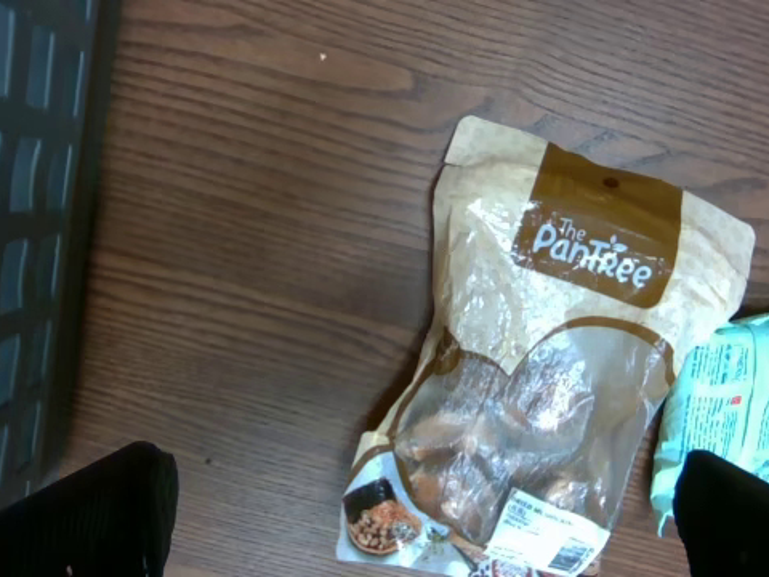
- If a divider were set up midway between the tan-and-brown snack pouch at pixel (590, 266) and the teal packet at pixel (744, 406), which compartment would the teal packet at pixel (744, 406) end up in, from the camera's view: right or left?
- Right
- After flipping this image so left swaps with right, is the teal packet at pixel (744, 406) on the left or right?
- Left
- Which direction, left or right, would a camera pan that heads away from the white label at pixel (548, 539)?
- Left
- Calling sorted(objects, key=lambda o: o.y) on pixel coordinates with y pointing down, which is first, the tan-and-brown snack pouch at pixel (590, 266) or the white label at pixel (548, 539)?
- The tan-and-brown snack pouch
